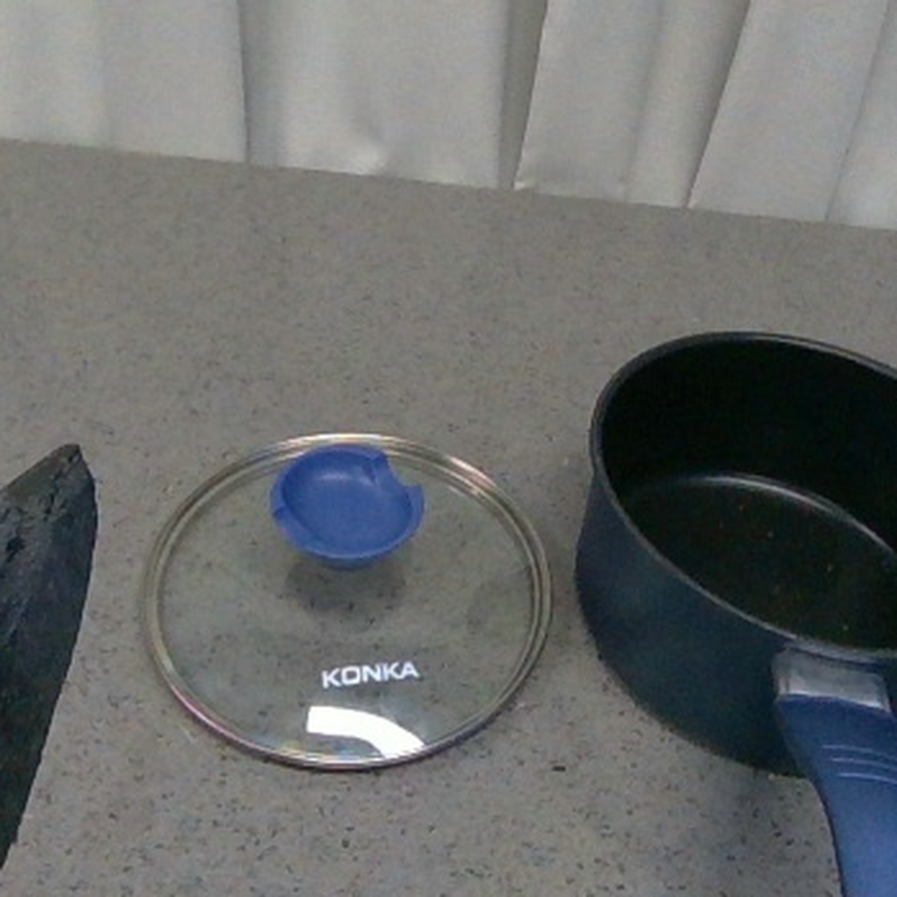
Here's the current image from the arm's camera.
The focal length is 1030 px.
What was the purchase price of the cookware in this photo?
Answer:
The purchase price cannot be determined from the photo.
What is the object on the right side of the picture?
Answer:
It is a dark blue pot with a blue handle.
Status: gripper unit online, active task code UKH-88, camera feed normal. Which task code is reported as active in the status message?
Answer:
The active task code is UKH-88.
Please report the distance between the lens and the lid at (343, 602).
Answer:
Approximately 16.5 in.
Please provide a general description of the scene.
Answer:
A round glass lid with a blue knob rests on a grey speckled surface, beside a dark blue pot with a blue handle. A dark, rough-looking object is partly visible at the left edge. Pale, pleated fabric hangs in the background.
